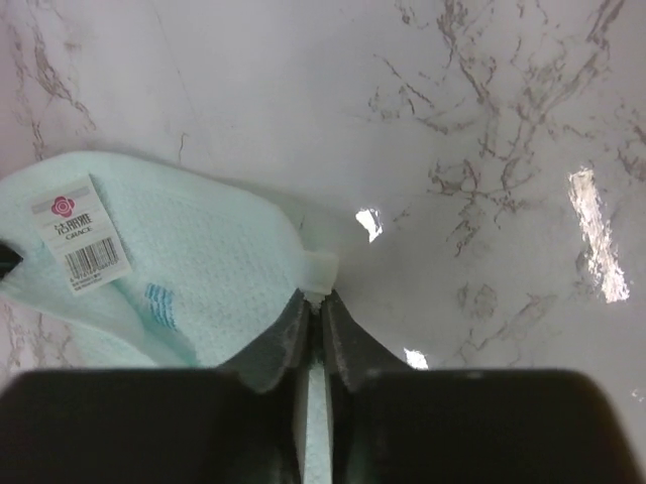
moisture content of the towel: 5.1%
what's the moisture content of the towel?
the towel's moisture content is 5.1%.
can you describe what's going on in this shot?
a dark two-fingered gripper is reaching down at the edge of a pale mint towel. the towel lies on a white marble-patterned surface with brownish veins and has a white sticker with a barcode on it. a few bright light reflections show on the surface.
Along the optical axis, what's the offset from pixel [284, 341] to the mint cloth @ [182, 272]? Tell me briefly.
Approximately 80 mm.
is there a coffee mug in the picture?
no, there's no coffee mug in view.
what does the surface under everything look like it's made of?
marble or a marble-look material
